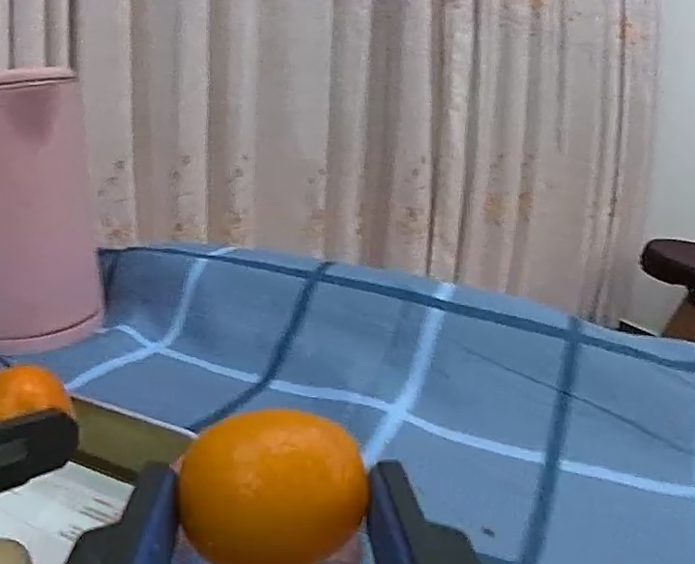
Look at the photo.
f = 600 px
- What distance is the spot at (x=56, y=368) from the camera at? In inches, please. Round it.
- About 16 inches.
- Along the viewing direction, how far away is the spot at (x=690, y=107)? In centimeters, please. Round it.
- About 214 centimeters.
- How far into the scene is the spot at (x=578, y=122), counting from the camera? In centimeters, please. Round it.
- About 199 centimeters.
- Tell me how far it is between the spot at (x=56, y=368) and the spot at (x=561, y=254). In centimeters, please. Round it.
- About 198 centimeters.
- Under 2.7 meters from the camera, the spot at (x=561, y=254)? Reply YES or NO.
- YES.
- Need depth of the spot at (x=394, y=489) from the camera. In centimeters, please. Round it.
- About 10 centimeters.
